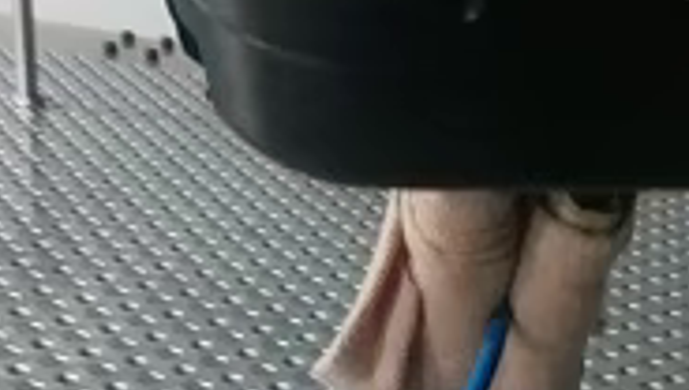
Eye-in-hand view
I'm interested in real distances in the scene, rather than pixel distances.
Give me the direct distance from point (162, 196) to point (249, 343). -> About 15.2 cm.
Is point (657, 256) nearer to the point the photo was taken from than point (132, 13)? (yes/no) -> Yes.
Please report the distance between the lens and point (28, 350). -> Around 46.8 cm.
Can you tell if point (114, 298) is more than 40 cm away from the camera? (yes/no) -> Yes.
What's the camera's distance to point (162, 196)? -> Point (162, 196) sits about 61.0 cm away.
What's the depth to point (20, 219)? -> Around 57.5 cm.
Measure point (28, 350) to point (657, 256), straight line. -> 31.8 cm
Check: point (249, 343) nearer than 20 cm to camera? (yes/no) -> No.
